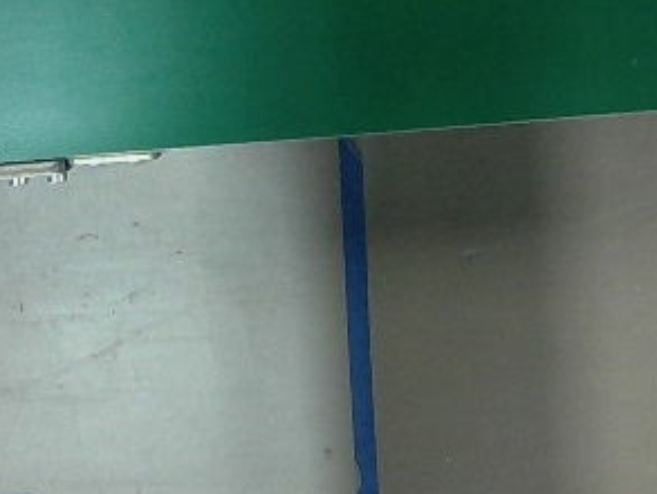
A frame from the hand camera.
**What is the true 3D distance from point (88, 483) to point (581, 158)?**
A string stretched from point (88, 483) to point (581, 158) would measure 0.266 meters.

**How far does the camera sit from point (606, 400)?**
The depth of point (606, 400) is 0.485 meters.

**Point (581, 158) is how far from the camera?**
The distance from the camera to point (581, 158) is 0.456 meters.

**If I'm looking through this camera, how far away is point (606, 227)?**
From the viewpoint of this photo, point (606, 227) is 0.464 meters away.

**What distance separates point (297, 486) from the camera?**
Point (297, 486) appears at a camera distance of 0.490 meters.

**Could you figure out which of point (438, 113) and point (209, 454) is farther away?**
When point (438, 113) and point (209, 454) are compared by camera distance, the farther is point (209, 454).

